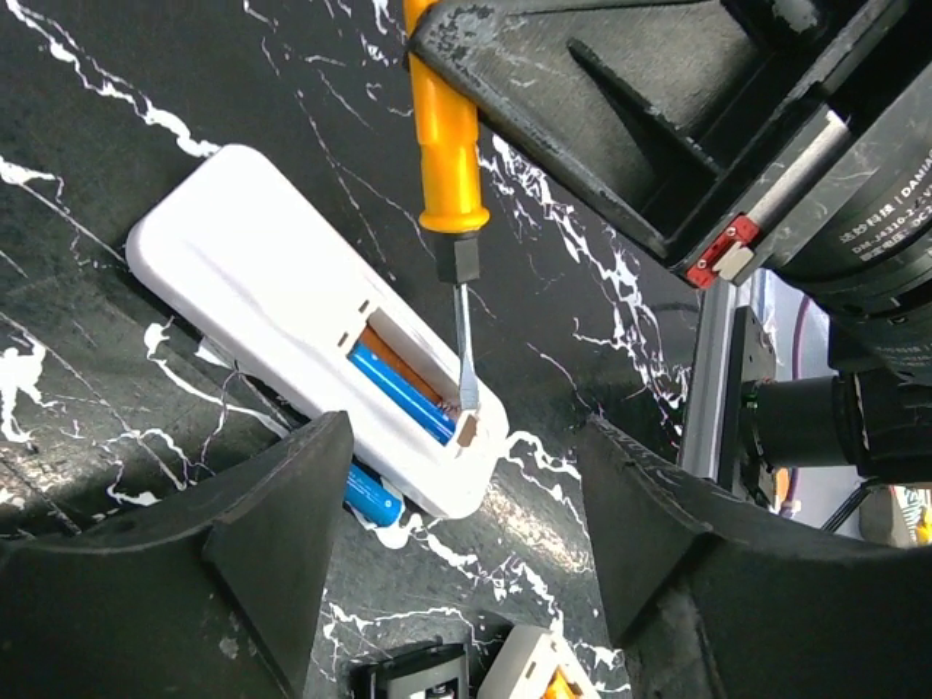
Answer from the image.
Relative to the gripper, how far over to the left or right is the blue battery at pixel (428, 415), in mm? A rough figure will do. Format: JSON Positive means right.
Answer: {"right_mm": -10}
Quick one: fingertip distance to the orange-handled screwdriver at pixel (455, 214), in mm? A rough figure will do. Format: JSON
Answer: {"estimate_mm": 56}
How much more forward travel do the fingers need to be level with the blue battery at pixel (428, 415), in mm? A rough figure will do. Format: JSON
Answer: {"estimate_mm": 19}
